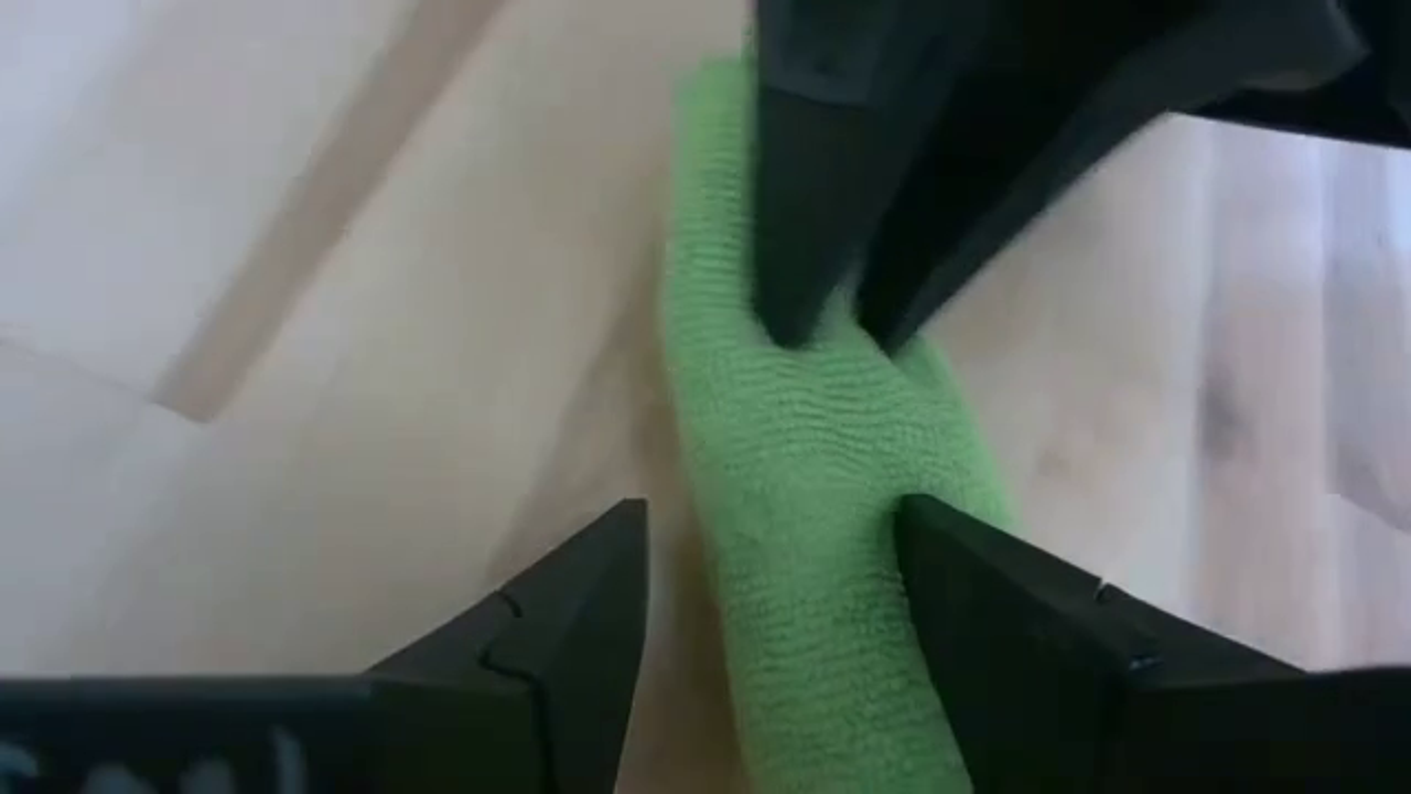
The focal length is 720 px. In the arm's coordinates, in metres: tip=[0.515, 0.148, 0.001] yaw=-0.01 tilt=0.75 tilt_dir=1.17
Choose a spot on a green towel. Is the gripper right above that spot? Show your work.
Green towel: pixel (827, 530)
Spot straight below the gripper: (776, 522)
Offset right in the image ≈ 0.005 m
Offset up in the image ≈ -0.001 m
Image right, in the arm's axes = (cos(yaw), sin(yaw)) = (cos(-0.01), sin(-0.01)) = (1.000, -0.010)
Image up, in the arm's axes = (-sin(yaw), cos(yaw)) = (0.010, 1.000)
Move = offset right * image right + offset up * image up = 0.005 * (1.000, -0.010) + (-0.001) * (0.010, 1.000) = (0.005, -0.001) m
New position = tip + move = (0.515, 0.148) + (0.005, -0.001) = (0.520, 0.147) m
Distance to move = sqrt(0.005^2 + (-0.001)^2) = 0.005 m
Lined up (within 0.02 m)? 0.005 < 0.02, so yes
